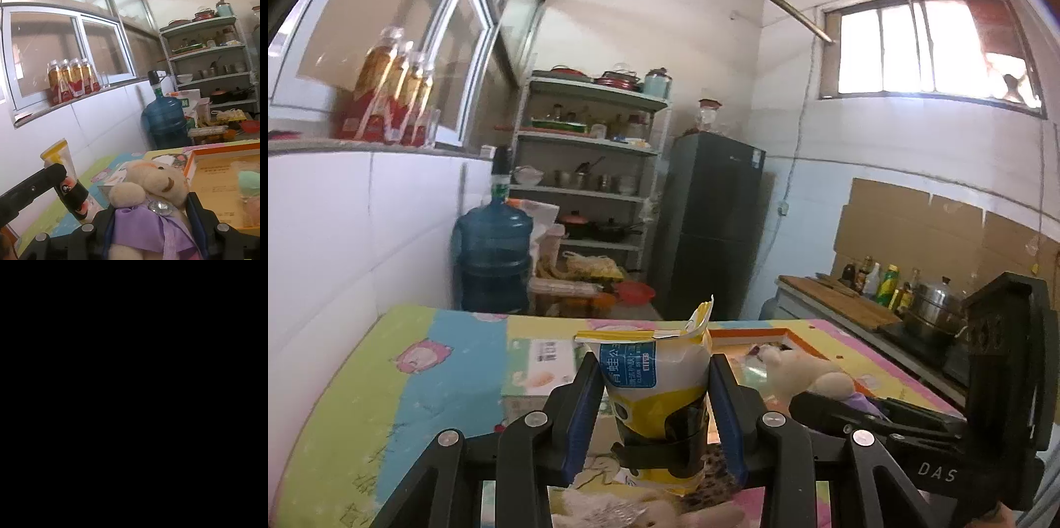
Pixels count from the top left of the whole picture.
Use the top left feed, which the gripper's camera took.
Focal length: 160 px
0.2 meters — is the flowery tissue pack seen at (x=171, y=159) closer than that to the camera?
no
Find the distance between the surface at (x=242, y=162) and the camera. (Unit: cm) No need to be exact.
Roughly 29 centimeters.
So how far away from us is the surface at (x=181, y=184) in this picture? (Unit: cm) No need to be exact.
Roughly 10 centimeters.
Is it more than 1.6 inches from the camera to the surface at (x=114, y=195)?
yes
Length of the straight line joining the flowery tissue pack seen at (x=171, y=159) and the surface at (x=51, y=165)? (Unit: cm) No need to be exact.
Best guess: 24 centimeters.
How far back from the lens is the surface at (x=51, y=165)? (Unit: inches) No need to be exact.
The depth is 6 inches.
